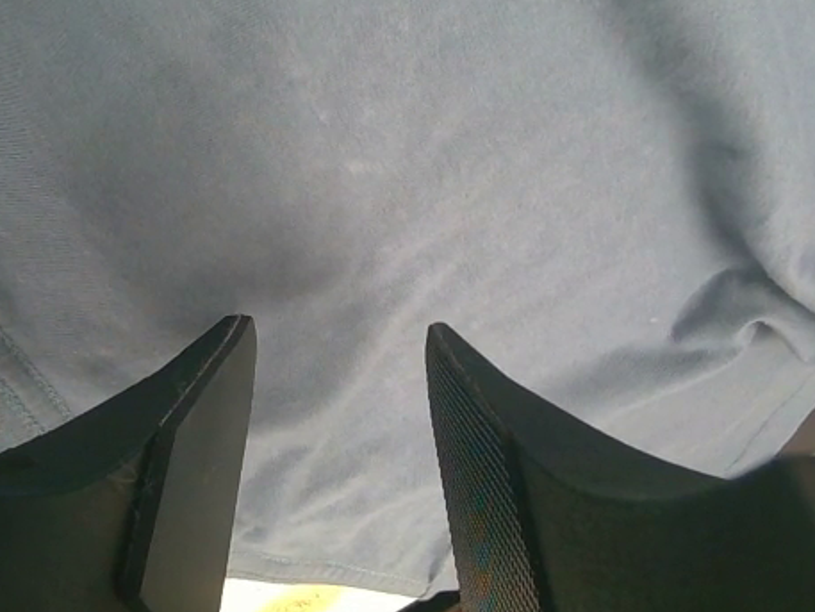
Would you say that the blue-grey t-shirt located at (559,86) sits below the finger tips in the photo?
no
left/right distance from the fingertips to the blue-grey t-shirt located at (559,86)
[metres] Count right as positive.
0.05
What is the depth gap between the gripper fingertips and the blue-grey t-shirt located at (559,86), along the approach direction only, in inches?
2
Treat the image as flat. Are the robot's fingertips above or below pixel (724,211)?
below
